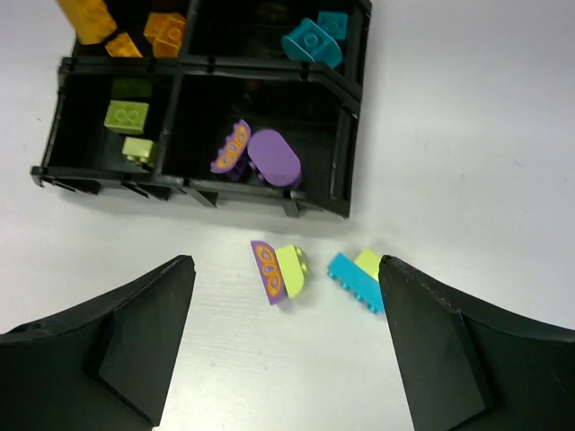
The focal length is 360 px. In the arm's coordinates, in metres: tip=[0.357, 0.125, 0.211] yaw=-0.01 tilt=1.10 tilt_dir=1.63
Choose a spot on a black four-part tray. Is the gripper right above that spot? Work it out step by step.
Black four-part tray: at (232, 74)
Spot straight below the gripper: (316, 284)
Offset right in the image ≈ -0.068 m
Offset up in the image ≈ 0.188 m
Image right, in the arm's axes = (cos(yaw), sin(yaw)) = (cos(-0.01), sin(-0.01)) = (1.000, -0.010)
Image up, in the arm's axes = (-sin(yaw), cos(yaw)) = (0.010, 1.000)
Move = offset right × image right + offset up × image up = -0.068 × (1.000, -0.010) + 0.188 × (0.010, 1.000) = (-0.066, 0.189) m
Target = tip + move = (0.357, 0.125) + (-0.066, 0.189) = (0.291, 0.314) m
Distance to move = √((-0.066)² + 0.189²) = 0.200 m
Lined up (within 0.02 m)? 0.200 ≥ 0.02, so no
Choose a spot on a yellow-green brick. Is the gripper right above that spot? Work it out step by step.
Yellow-green brick: at (127, 116)
Spot straight below the gripper: (316, 284)
Offset right in the image ≈ -0.210 m
Offset up in the image ≈ 0.188 m
Image right, in the arm's axes = (cos(yaw), sin(yaw)) = (cos(-0.01), sin(-0.01)) = (1.000, -0.010)
Image up, in the arm's axes = (-sin(yaw), cos(yaw)) = (0.010, 1.000)
Move = offset right × image right + offset up × image up = -0.210 × (1.000, -0.010) + 0.188 × (0.010, 1.000) = (-0.208, 0.190) m
Target = tip + move = (0.357, 0.125) + (-0.208, 0.190) = (0.149, 0.315) m
Distance to move = √((-0.208)² + 0.190²) = 0.282 m
Lined up (within 0.02 m)? 0.282 ≥ 0.02, so no
